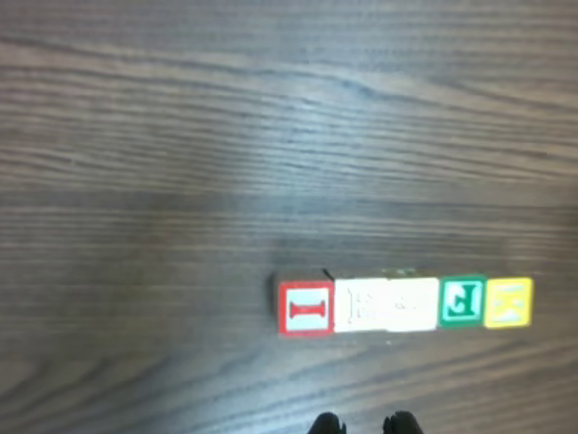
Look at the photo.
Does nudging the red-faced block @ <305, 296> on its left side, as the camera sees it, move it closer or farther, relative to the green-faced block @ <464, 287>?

Closer

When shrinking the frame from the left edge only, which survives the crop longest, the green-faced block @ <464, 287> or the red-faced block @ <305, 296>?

The green-faced block

